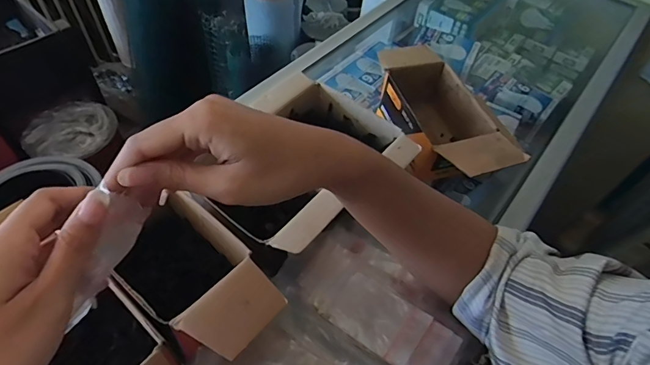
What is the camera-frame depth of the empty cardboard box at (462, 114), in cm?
49.3
